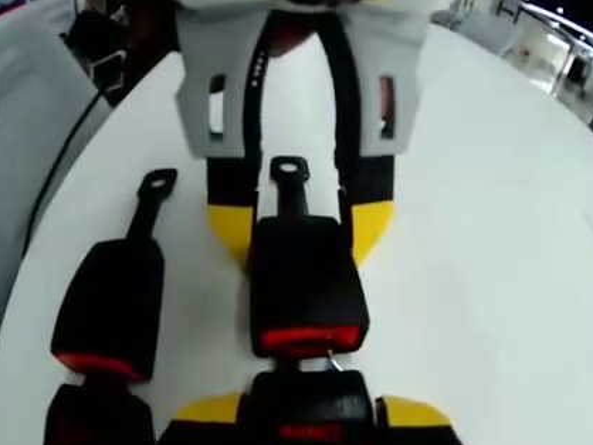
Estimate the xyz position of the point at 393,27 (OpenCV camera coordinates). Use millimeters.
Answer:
(35, -76, 92)

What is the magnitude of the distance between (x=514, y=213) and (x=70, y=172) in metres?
0.420

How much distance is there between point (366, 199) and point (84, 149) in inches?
11.68

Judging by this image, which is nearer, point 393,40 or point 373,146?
point 393,40

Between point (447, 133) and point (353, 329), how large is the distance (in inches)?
11.07

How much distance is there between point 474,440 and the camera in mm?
105

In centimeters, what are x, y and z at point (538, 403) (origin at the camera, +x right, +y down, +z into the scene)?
(15.2, 10.4, 11.4)

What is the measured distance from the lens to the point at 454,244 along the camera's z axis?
193mm

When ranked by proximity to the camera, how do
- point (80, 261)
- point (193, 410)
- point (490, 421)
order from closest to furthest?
point (193, 410), point (490, 421), point (80, 261)

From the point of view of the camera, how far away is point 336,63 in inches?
4.35

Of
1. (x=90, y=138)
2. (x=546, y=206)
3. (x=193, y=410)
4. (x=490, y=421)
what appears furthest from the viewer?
(x=90, y=138)

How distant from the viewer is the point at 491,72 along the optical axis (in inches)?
25.07

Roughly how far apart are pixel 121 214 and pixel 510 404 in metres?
0.285

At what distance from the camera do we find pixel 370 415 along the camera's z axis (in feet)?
0.321

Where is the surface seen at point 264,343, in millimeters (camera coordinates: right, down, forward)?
(-14, 51, 120)

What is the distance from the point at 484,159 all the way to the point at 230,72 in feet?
0.958

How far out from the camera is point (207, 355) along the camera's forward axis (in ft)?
0.438

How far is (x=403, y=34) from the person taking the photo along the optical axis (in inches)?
3.71

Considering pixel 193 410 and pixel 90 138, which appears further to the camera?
pixel 90 138

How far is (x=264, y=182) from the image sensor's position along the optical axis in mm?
220

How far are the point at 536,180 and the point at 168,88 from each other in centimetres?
47.6

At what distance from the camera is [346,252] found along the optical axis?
0.147 meters
